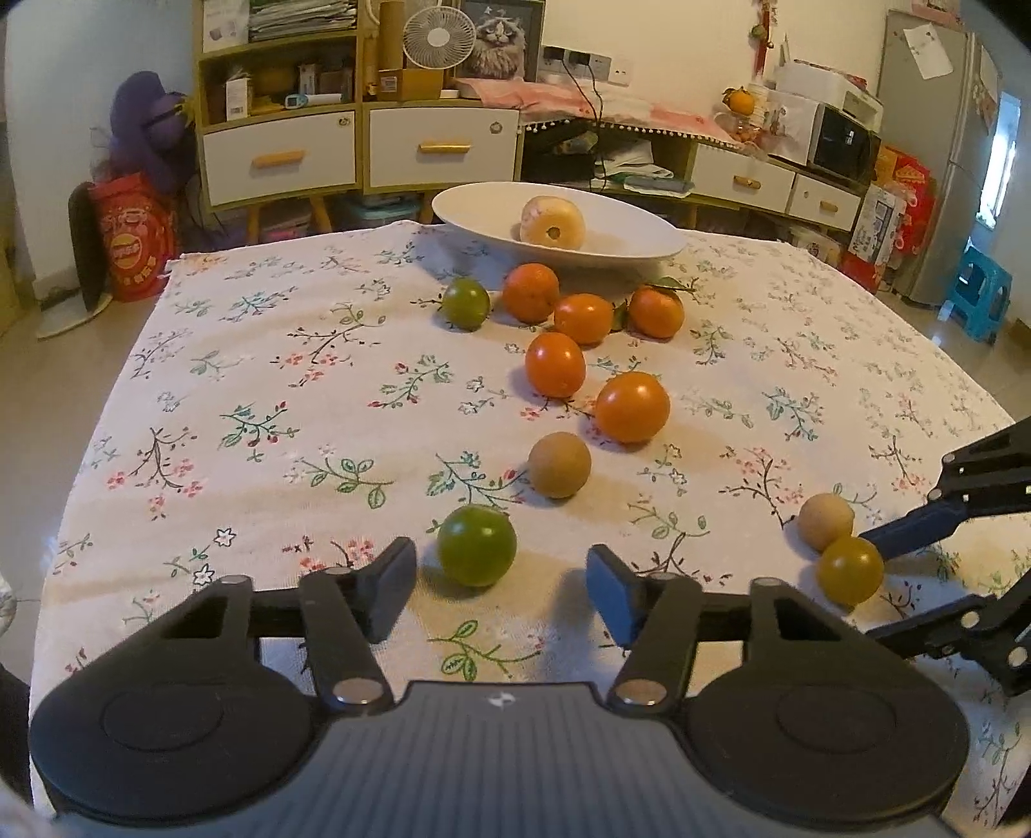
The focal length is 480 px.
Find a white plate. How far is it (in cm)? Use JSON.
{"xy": [624, 234], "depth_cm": 39.9}
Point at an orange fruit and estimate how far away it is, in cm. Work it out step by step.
Location: (531, 286)
Opposite edges: (505, 280), (555, 304)
Apparent span = sqrt((555 - 505)^2 + (304 - 280)^2) = 55 px
True span ≈ 3.5 cm
Distance from the camera = focal length * true span / apparent span = 480 * 3.5 / 55 = 30.5 cm
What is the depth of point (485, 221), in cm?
39.1
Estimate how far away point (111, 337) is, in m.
0.85
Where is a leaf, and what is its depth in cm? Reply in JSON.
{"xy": [452, 661], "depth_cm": 13.7}
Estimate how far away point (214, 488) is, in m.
0.17
